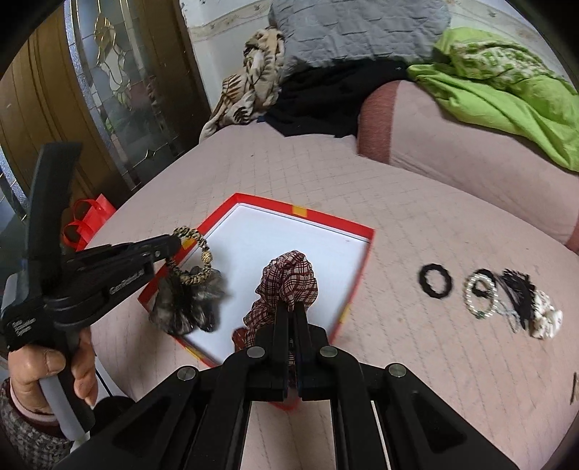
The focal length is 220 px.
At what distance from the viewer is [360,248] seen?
32.3cm

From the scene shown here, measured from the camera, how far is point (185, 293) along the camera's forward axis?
0.856ft

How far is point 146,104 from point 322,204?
983 mm

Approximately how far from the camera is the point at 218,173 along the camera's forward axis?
0.536 metres

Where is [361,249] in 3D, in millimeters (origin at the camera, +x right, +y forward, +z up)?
(114, 321, 0)

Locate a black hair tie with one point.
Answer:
(435, 281)

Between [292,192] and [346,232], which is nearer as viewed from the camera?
[346,232]

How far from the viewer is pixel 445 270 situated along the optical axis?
0.269 metres

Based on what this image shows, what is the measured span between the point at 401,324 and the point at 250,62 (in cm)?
85.6

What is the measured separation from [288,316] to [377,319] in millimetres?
191

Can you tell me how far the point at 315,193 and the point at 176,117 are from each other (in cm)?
94.6

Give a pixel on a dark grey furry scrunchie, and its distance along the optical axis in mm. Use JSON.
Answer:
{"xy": [190, 307], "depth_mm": 246}

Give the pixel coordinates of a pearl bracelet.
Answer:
(480, 294)

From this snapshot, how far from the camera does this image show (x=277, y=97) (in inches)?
25.19

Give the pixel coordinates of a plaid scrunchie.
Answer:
(288, 280)

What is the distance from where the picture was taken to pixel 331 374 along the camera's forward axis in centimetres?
6.9

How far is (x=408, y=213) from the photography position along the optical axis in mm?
362

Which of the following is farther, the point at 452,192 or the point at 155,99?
the point at 155,99

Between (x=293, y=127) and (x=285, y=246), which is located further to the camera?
(x=293, y=127)

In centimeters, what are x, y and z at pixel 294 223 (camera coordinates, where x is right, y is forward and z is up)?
(1.5, 36.9, 4.3)

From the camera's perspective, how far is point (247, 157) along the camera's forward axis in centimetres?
55.7

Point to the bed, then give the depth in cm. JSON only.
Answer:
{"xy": [416, 362], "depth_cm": 20.8}
